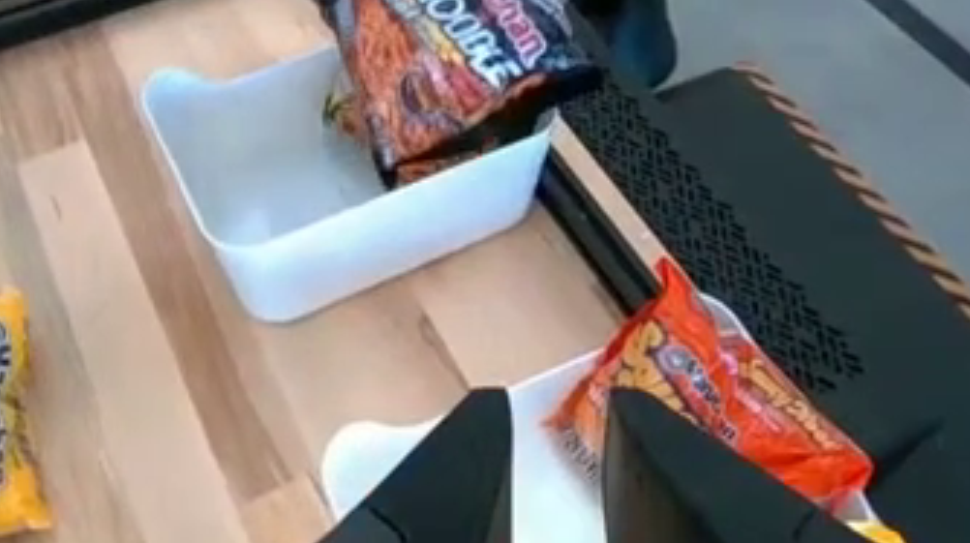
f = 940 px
How far ahead of the fingertips, along the gripper's axis, is the white rectangular plastic bin at column 315, row 233?
A: 72.2 centimetres B: 7.5 centimetres C: 33.9 centimetres D: 15.9 centimetres
Answer: C
Need the left-right offset of the white rectangular plastic bin at column 315, row 233 wrt the fingertips.
A: left: 8.7 centimetres B: right: 8.7 centimetres
Answer: A
